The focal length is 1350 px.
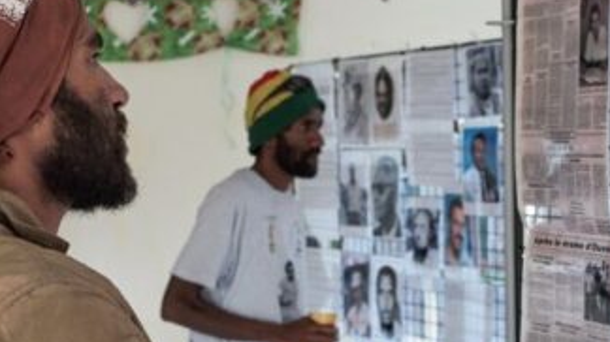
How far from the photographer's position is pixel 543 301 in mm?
1960

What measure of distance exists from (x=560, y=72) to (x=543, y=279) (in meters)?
0.31

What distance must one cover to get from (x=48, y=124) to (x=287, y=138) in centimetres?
195

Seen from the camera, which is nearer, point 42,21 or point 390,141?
point 42,21

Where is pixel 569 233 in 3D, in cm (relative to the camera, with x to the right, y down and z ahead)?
(38, 9, 190)

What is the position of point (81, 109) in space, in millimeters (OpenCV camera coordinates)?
(-248, -67, 1534)

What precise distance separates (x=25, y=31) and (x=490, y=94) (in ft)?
7.86

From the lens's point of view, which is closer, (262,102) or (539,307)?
(539,307)

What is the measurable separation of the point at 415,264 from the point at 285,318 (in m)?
0.82

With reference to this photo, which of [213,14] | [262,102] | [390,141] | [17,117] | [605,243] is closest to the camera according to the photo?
[17,117]

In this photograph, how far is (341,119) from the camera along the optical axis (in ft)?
15.0

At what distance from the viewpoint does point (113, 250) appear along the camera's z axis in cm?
733

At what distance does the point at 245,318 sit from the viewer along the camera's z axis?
3.23m

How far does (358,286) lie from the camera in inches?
173

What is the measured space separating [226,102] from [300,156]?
3.82 metres

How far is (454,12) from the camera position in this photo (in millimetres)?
7200

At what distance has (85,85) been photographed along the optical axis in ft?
5.06

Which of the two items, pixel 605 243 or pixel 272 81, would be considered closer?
pixel 605 243

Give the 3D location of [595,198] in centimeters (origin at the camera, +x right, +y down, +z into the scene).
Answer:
(40, 4, 182)

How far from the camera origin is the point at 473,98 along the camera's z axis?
3.80 m

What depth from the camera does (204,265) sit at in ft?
10.6

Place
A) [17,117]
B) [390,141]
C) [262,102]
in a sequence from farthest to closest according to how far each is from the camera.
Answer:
[390,141], [262,102], [17,117]

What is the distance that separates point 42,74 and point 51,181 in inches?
4.8
